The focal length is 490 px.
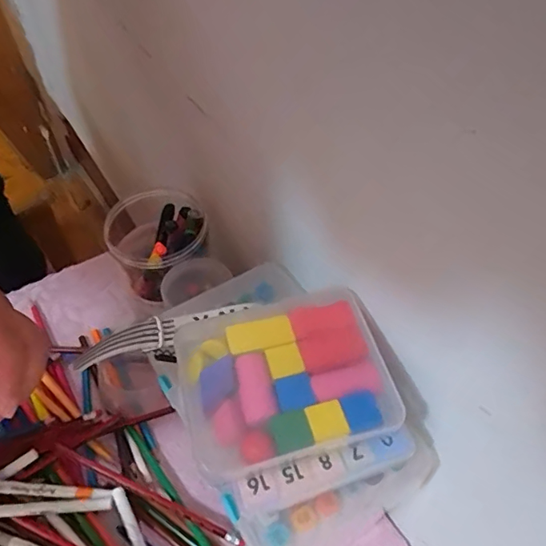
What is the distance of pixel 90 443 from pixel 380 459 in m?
0.299

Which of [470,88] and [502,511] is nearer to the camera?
[470,88]

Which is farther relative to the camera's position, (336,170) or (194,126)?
(194,126)

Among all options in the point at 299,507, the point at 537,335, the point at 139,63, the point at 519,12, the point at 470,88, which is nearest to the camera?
the point at 519,12

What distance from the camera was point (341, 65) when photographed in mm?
261

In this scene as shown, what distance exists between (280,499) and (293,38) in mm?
265

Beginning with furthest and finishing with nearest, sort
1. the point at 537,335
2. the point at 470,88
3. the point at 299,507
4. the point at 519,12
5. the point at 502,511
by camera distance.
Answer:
the point at 502,511 → the point at 299,507 → the point at 537,335 → the point at 470,88 → the point at 519,12

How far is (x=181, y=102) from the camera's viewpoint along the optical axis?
467mm

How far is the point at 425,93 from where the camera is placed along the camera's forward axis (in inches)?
7.88

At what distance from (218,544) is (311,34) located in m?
0.396

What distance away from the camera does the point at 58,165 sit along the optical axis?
1386 millimetres

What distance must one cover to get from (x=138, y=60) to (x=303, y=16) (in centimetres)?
31.3

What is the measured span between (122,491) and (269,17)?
39.3cm

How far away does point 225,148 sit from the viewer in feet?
1.403

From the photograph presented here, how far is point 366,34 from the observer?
0.741ft

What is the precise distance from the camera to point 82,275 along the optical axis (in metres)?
0.601

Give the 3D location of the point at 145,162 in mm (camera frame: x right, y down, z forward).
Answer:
(-189, -163, 732)

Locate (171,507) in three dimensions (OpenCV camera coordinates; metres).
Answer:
(-0.088, 0.204, 0.429)

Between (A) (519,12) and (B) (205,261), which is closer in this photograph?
(A) (519,12)

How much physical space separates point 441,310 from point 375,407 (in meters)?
0.068

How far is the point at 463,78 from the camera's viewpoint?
169 millimetres

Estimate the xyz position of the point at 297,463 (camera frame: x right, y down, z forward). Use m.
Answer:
(0.014, 0.108, 0.280)

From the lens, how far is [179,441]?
0.481m
